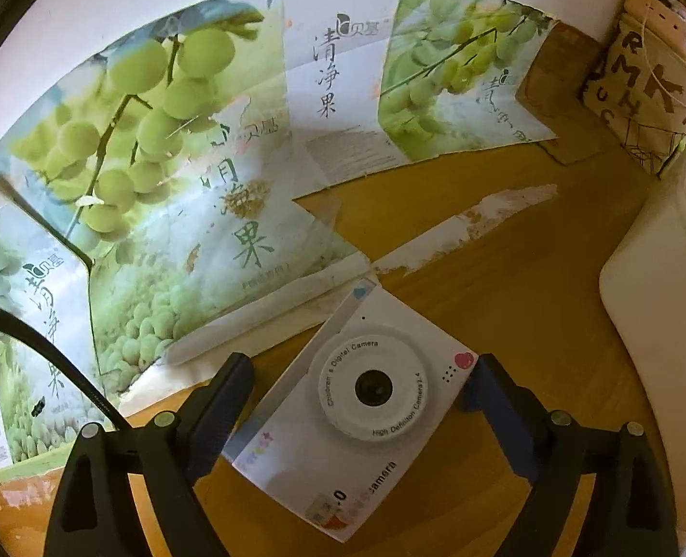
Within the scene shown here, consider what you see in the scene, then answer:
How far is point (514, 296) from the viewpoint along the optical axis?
0.132 metres

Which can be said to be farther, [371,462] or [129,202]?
[129,202]

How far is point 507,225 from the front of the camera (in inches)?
5.89

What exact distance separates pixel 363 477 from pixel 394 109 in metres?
0.200

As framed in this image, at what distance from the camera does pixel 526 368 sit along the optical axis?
117mm

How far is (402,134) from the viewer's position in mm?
174

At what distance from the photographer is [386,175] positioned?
16.1 centimetres

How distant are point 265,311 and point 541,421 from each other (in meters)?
0.112

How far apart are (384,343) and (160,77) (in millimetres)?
139

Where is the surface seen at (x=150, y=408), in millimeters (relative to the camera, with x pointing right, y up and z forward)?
(-89, -59, 106)

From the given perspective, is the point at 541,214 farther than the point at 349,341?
Yes

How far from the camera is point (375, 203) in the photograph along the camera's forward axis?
152mm

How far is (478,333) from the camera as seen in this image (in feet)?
0.408

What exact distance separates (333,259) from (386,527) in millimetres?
123

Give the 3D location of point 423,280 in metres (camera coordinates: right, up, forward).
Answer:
(0.037, -0.001, 0.134)

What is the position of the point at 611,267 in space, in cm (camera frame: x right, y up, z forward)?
(15.3, 0.6, 11.8)

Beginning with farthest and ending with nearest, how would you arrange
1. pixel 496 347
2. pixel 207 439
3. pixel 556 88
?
1. pixel 556 88
2. pixel 496 347
3. pixel 207 439

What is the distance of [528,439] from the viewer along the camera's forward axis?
0.060m

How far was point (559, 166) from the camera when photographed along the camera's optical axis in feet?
0.579

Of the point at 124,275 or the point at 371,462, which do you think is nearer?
the point at 371,462

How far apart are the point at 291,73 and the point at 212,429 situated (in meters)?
0.151

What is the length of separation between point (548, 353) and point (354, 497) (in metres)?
0.113

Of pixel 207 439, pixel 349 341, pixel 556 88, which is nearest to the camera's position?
pixel 207 439
